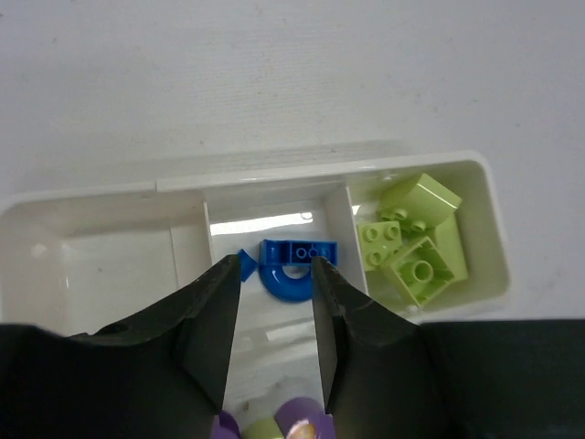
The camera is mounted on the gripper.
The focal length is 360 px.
**What depth would a depth sensor at the camera report for the spot at pixel [457, 68]?
(A) 64cm (B) 31cm**
(B) 31cm

**Out of the spot at pixel [144, 335] and the spot at pixel [227, 228], which one is the farther away?
(A) the spot at pixel [227, 228] (B) the spot at pixel [144, 335]**
(A) the spot at pixel [227, 228]

**What distance separates the spot at pixel [457, 68] from the spot at pixel [227, 228]?
(A) 14cm (B) 25cm (C) 45cm (D) 7cm**
(B) 25cm

**How far is the spot at pixel [15, 259] from me, looking through this camera?
(A) 17cm (B) 10cm**
(A) 17cm

**What depth would a depth sensor at the camera report for the spot at pixel [420, 246]?
(A) 15cm (B) 22cm (C) 10cm (D) 7cm**
(B) 22cm

